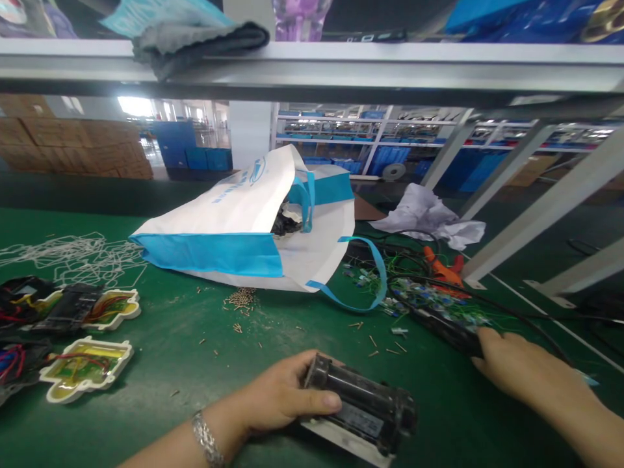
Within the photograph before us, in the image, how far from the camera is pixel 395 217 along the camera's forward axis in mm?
733

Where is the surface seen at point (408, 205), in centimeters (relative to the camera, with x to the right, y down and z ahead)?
(28.5, -11.7, 71.9)

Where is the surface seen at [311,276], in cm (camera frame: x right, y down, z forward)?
(-0.3, 11.5, 42.9)

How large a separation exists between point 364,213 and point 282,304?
0.556 metres

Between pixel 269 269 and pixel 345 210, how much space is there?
0.354m

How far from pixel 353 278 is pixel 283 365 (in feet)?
0.974

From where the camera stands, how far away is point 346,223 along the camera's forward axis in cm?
57.1

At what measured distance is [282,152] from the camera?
368 millimetres

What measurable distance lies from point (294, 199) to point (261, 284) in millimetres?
408

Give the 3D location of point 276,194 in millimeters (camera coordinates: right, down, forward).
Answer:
(-58, -85, 328)

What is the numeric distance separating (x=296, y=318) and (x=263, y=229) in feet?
0.756

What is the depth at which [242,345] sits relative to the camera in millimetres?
298

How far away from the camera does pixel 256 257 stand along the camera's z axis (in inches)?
11.68

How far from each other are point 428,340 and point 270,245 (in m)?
0.334

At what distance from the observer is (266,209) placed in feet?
0.974

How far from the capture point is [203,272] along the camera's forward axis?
36.5 cm

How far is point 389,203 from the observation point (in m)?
1.074

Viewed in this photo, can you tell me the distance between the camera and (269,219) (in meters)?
0.280
